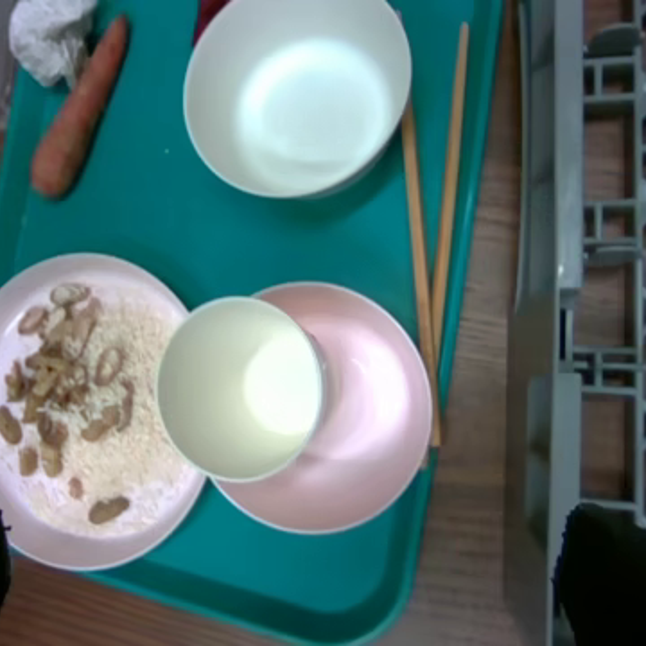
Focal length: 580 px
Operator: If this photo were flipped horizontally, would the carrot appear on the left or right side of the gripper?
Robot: Right.
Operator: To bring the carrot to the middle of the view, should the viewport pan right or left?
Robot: Left.
